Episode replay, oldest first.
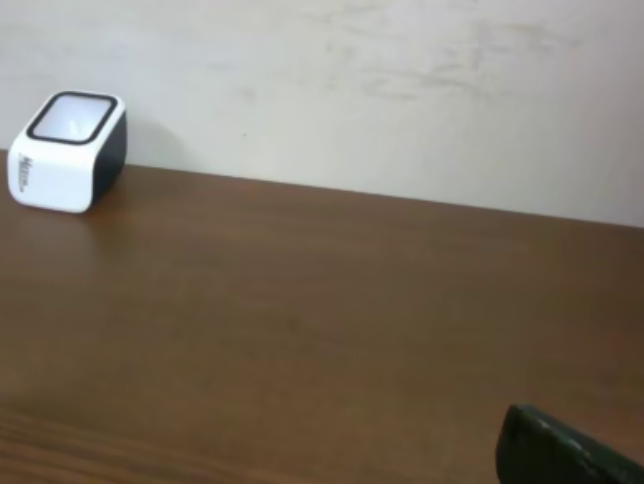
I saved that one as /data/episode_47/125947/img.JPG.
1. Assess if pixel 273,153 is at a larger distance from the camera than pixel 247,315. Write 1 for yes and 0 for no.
1
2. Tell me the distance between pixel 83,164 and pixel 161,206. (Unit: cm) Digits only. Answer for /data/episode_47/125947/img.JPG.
9.3
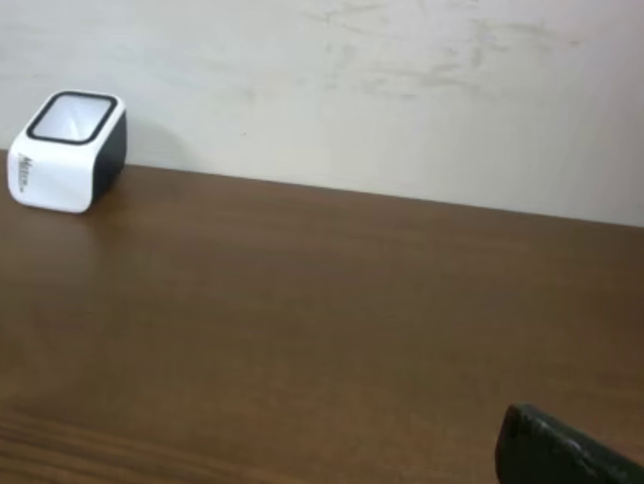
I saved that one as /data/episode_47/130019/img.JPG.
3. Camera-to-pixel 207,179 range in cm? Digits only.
61.1
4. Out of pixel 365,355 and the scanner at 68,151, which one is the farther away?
scanner at 68,151
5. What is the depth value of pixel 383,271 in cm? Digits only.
49.3
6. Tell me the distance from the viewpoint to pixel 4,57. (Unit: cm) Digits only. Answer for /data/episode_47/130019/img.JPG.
56.2
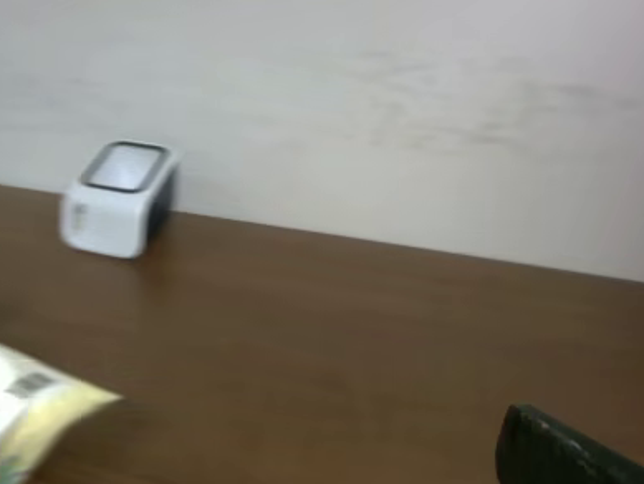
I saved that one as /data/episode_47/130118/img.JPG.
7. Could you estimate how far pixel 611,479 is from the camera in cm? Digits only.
7.5
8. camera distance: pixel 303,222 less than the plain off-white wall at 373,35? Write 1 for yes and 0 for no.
0
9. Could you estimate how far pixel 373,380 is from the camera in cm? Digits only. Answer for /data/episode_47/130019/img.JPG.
36.8
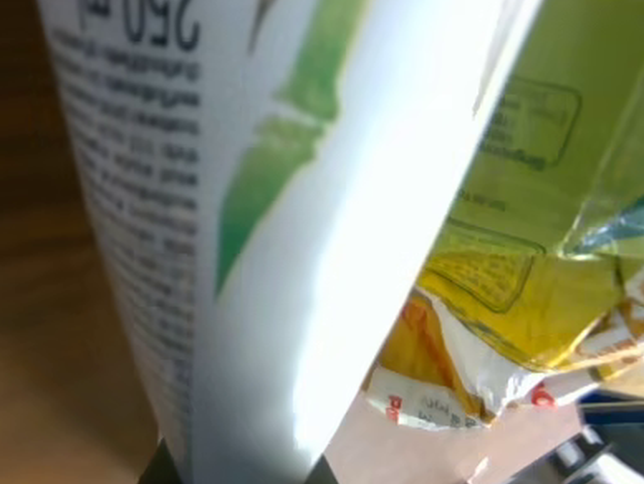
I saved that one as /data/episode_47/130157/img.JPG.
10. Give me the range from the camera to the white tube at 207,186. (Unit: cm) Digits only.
5.0
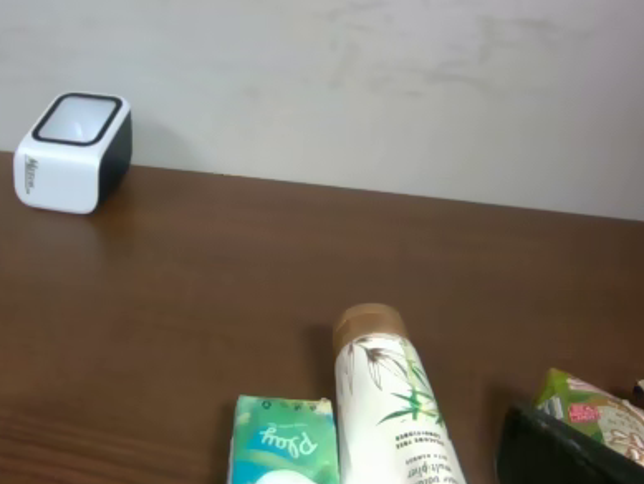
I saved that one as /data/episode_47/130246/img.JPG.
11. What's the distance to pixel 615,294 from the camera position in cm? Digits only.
50.7
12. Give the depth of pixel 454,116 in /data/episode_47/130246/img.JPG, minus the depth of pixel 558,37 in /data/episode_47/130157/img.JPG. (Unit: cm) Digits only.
50.7
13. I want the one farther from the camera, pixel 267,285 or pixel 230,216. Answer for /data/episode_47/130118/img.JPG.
pixel 230,216
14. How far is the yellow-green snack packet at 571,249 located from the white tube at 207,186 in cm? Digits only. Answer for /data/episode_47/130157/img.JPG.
7.5
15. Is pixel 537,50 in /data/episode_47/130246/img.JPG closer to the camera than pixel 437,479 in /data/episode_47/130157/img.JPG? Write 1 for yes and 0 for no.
0
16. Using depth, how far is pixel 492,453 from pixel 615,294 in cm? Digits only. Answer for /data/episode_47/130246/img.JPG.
24.8
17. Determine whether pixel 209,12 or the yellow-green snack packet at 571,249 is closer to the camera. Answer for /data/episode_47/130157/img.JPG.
pixel 209,12
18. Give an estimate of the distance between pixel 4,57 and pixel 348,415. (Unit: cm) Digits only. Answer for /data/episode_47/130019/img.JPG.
54.4
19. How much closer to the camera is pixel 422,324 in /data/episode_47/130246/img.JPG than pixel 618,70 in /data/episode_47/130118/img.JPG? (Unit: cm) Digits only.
12.4
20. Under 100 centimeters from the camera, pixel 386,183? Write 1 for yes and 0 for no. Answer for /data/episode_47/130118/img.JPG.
1
